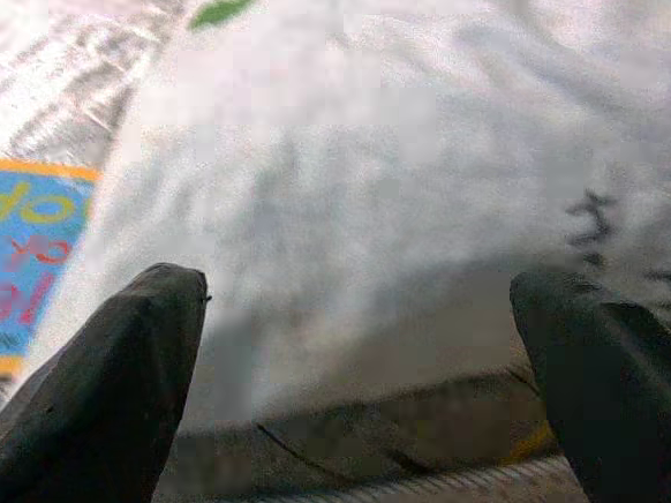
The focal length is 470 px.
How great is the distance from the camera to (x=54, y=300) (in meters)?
0.155

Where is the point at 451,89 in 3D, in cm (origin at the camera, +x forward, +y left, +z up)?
(16.0, -4.0, 5.5)

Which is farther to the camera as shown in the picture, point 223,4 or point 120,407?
point 223,4

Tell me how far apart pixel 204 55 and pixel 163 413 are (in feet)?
0.512

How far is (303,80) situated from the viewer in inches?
6.60

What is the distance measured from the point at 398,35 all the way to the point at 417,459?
0.196 metres

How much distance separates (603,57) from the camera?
160 mm

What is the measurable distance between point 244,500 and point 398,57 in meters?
0.213

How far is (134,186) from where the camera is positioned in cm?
16.0

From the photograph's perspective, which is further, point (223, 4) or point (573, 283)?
point (223, 4)

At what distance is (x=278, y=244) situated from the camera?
0.508ft

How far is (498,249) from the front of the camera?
0.160 metres

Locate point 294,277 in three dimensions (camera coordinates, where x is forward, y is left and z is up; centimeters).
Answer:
(15.6, 1.4, -0.9)

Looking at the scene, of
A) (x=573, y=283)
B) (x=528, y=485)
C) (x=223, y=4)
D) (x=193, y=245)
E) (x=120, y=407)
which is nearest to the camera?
(x=120, y=407)

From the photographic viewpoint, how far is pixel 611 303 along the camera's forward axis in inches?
2.98

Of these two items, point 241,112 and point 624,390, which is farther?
point 241,112

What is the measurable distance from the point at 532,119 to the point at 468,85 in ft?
0.078

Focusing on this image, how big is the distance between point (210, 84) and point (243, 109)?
0.069 ft

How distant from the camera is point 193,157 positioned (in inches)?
6.34

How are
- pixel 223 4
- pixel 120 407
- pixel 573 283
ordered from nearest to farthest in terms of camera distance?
pixel 120 407 < pixel 573 283 < pixel 223 4

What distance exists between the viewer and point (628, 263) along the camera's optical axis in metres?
0.168

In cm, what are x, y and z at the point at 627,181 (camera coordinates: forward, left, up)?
(15.8, -9.8, 2.3)

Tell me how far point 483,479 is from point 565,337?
0.205 m
